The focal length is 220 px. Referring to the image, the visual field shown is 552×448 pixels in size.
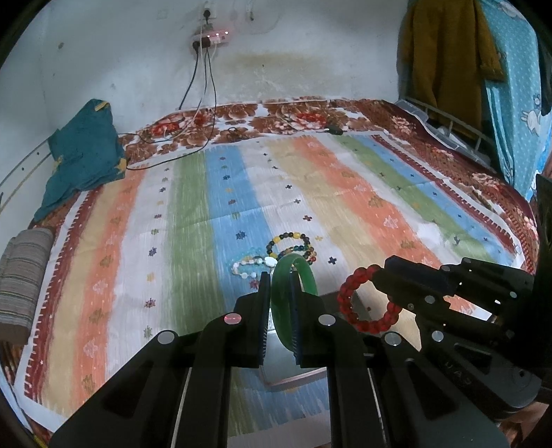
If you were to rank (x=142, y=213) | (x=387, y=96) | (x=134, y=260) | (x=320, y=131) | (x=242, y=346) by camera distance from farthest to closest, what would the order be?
1. (x=387, y=96)
2. (x=320, y=131)
3. (x=142, y=213)
4. (x=134, y=260)
5. (x=242, y=346)

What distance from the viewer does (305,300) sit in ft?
0.308

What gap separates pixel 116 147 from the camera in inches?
27.69

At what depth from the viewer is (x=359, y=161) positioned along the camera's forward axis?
668mm

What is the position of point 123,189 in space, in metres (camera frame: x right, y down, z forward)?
(-0.488, -0.111, 0.559)

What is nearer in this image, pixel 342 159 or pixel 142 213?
pixel 142 213

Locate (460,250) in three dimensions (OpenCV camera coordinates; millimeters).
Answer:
(436, 62, 367)

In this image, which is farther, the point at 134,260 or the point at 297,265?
the point at 134,260

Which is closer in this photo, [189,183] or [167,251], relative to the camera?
[167,251]

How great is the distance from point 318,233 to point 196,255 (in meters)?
0.243

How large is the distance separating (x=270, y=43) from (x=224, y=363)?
116.4cm

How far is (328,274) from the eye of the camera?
1.163 feet

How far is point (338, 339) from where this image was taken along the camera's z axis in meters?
0.066

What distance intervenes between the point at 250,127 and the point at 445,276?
0.897 m

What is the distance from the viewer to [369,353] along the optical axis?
63mm

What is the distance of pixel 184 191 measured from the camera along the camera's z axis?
0.538 m

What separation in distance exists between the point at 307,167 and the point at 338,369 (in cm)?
60.9

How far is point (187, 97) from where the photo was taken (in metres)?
0.850

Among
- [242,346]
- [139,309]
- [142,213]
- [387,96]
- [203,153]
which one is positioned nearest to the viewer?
[242,346]

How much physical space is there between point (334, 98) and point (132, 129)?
43.75 inches

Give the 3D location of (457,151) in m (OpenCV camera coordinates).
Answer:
(0.967, -0.396, 0.795)

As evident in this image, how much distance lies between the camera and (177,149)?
2.445 ft

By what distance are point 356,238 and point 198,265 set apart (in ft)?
1.013
